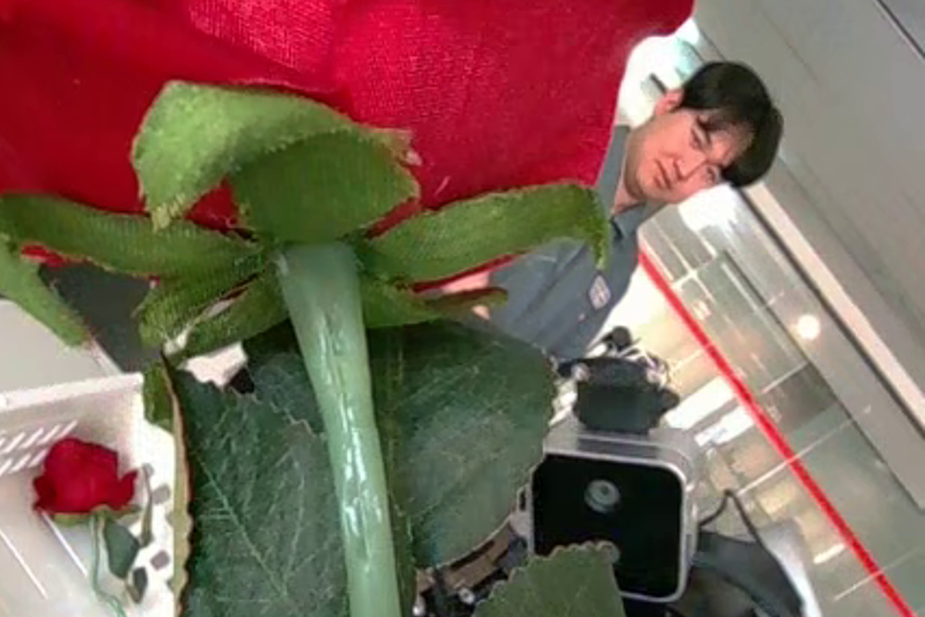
the red flower at (68, 476) to the stem at (322, 294) straight line	707 millimetres
object width the red flower at (68, 476)	83 millimetres
front-most of the stem at (322, 294), the red flower at (68, 476)	the stem
